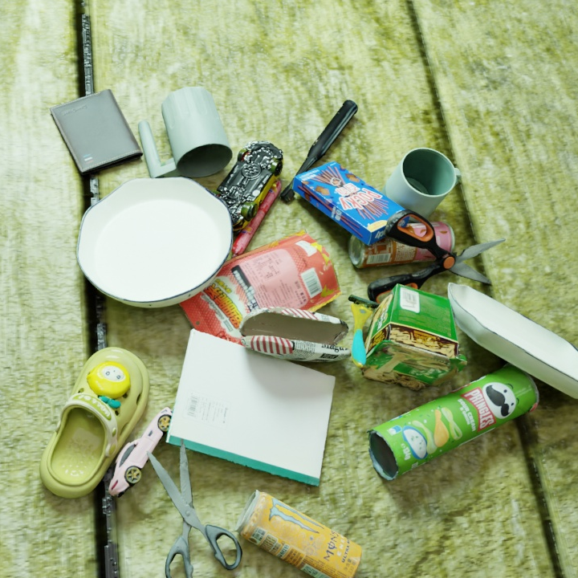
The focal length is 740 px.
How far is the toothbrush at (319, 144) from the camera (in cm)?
112.7
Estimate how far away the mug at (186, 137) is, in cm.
106.1
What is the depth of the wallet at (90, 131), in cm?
106.3
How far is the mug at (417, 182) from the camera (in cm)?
108.7
